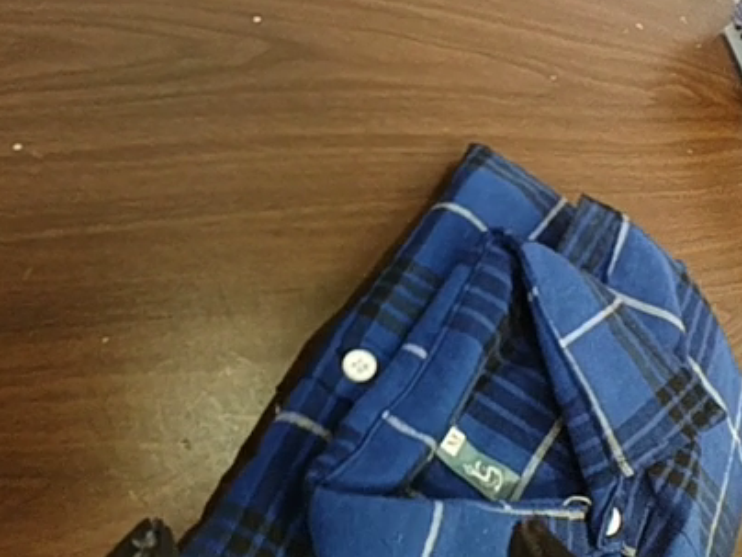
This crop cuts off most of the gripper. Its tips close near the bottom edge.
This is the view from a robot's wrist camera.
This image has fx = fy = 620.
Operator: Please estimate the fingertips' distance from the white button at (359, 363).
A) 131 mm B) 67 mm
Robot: A) 131 mm
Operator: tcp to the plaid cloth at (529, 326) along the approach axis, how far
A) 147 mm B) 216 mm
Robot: A) 147 mm
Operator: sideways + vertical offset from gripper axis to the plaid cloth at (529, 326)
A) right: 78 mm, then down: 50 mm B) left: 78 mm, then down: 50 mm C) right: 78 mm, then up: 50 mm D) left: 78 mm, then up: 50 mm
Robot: A) right: 78 mm, then down: 50 mm
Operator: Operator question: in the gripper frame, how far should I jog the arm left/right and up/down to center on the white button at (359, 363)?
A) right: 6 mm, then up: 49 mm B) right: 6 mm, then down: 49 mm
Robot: B) right: 6 mm, then down: 49 mm
